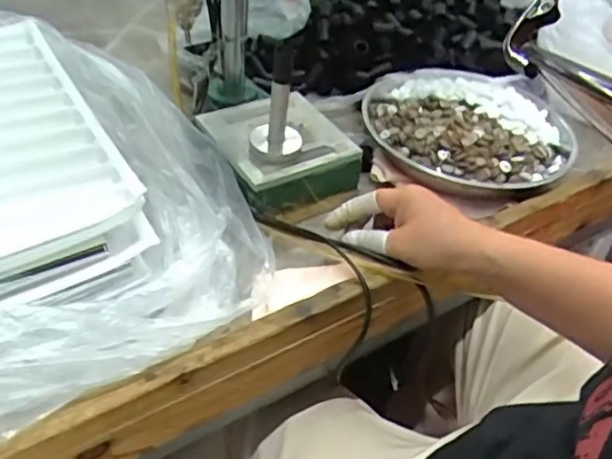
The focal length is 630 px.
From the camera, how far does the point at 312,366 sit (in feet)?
1.772

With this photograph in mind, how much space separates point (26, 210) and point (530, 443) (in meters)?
0.354

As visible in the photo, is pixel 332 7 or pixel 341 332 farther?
pixel 332 7

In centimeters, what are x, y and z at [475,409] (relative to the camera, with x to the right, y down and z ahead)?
(16.4, 17.4, 60.8)

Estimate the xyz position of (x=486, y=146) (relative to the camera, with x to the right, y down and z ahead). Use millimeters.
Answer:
(184, -84, 641)

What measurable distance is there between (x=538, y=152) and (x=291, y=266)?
30.8cm

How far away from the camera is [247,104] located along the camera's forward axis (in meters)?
0.631

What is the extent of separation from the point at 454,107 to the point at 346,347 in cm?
32.5

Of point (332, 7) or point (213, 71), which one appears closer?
point (213, 71)

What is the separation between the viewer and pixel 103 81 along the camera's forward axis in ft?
1.870

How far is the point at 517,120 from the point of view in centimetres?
68.8

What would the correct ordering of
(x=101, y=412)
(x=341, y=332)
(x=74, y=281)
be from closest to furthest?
(x=101, y=412)
(x=74, y=281)
(x=341, y=332)

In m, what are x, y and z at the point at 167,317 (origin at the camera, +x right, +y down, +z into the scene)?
(-0.102, 0.065, 0.462)

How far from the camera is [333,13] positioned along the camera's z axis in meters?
0.756

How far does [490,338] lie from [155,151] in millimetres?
377

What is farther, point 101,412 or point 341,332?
point 341,332

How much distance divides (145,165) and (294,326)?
180 mm

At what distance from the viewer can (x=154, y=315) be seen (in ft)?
1.496

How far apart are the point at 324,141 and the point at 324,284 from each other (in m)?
0.158

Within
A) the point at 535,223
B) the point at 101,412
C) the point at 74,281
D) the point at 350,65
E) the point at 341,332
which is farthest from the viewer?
the point at 350,65

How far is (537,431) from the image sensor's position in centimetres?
35.5

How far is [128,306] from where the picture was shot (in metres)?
0.440

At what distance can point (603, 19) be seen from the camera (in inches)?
29.68
